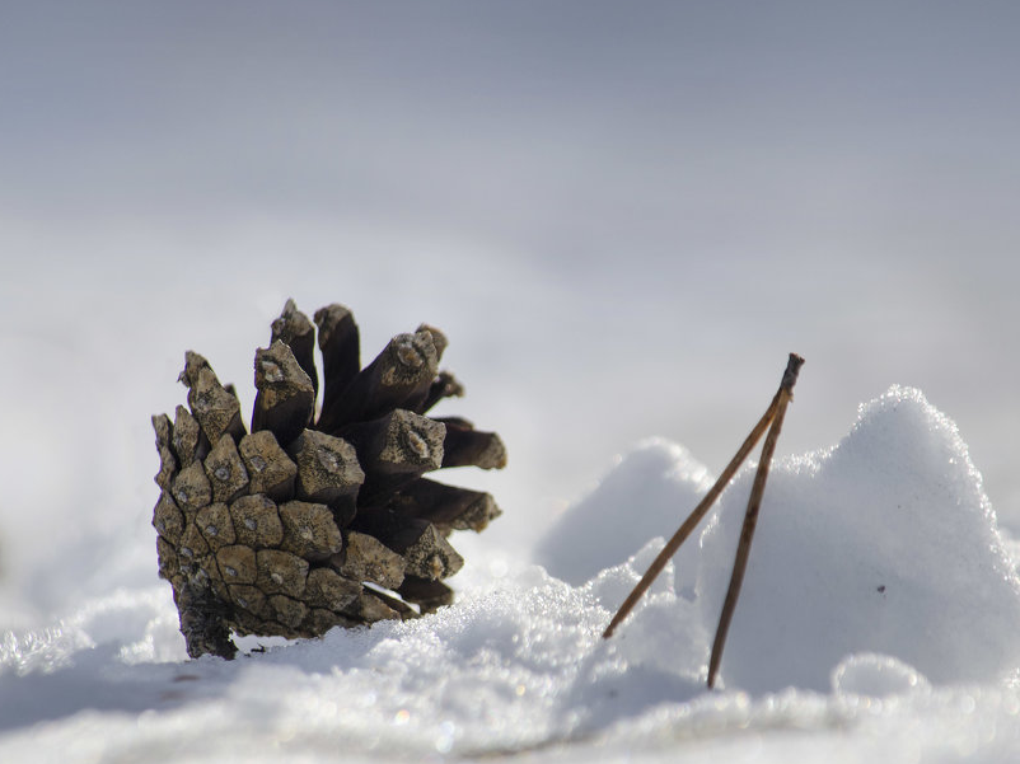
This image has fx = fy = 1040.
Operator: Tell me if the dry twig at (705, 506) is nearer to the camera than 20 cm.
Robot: yes
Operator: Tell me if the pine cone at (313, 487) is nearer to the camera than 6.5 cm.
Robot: no
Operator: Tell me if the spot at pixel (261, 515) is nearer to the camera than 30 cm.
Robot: yes
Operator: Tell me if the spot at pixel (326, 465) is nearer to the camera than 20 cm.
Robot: yes
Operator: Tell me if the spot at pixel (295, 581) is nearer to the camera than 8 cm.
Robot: no
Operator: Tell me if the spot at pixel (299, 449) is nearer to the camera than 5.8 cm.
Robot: no
